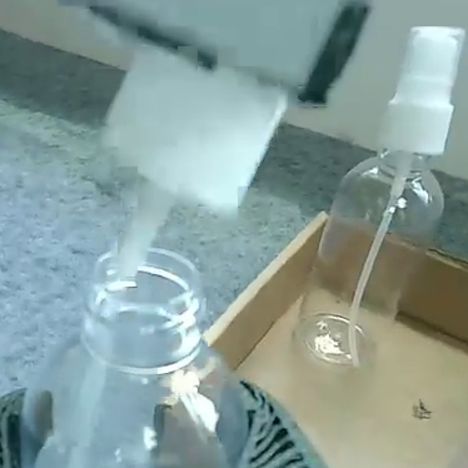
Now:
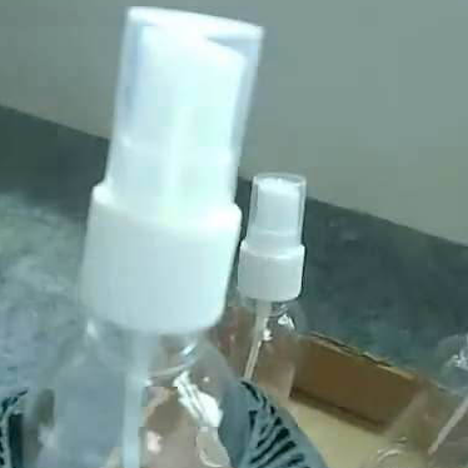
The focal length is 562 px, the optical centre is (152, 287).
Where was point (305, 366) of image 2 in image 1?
[419, 284]
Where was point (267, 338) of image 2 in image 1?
[401, 205]
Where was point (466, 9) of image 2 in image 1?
out of view
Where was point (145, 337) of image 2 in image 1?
moved
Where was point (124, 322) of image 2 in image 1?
moved
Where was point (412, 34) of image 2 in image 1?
out of view
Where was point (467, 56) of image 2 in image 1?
out of view
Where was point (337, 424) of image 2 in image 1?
[447, 345]
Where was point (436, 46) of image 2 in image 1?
out of view
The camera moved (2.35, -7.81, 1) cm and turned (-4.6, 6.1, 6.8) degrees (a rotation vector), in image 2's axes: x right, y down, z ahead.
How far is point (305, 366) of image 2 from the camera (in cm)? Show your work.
Same point in image 1: (419, 284)
Lens distortion: small
With the camera's turn undone = (419, 284) rotated by (4.6, -6.1, -6.8) degrees = (346, 213)
Shift in y = 213 − 366 = -153 px
Pixels from centre = 213 − 287 = -74 px
Depth = (focal length × move down − pixels from centre × move ahead) / shift = (562 × (-7.81) − (-74) × 1) / (-153) = (-4389.22 − (-74)) / (-153) = -4315.22 / (-153) = 28.2 cm
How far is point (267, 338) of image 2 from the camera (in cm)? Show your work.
Same point in image 1: (401, 205)
Lens distortion: small
With the camera's turn undone = (401, 205) rotated by (4.6, -6.1, -6.8) degrees = (322, 138)
Shift in y = 138 − 338 = -200 px
Pixels from centre = 138 − 287 = -149 px
Depth = (focal length × move down − pixels from centre × move ahead) / shift = (562 × (-7.81) − (-149) × 1) / (-200) = (-4389.22 − (-149)) / (-200) = -4240.22 / (-200) = 21.2 cm
